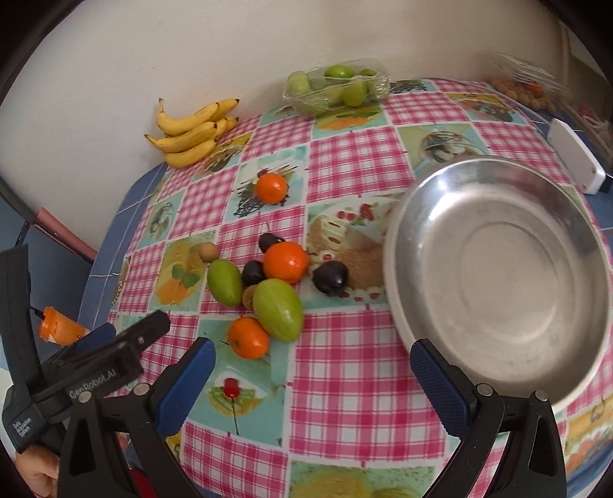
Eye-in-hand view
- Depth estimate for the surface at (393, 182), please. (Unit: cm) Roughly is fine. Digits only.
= 23
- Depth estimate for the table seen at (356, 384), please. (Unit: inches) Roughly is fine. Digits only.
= 6
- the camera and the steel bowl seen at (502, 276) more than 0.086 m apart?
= yes
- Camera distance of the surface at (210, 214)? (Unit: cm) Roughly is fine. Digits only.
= 32
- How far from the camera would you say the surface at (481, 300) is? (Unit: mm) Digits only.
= 155
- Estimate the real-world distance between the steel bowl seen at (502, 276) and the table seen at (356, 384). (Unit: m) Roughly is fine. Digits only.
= 0.15
